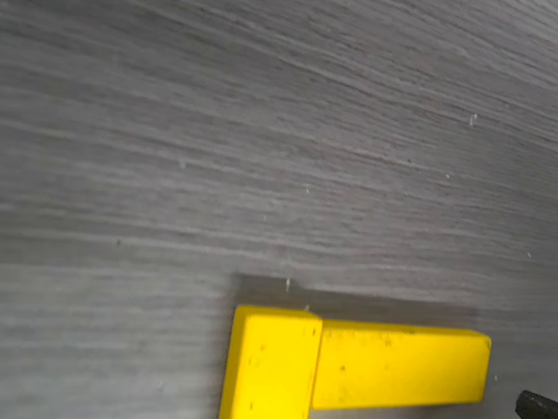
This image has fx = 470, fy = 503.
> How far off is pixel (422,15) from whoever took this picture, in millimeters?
200mm.
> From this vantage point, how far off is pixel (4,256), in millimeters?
146mm.
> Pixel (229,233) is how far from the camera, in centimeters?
17.0cm.
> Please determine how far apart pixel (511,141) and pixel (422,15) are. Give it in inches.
2.9in.
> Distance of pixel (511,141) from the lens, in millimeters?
223mm.
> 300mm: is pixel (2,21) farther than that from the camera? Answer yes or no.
No.
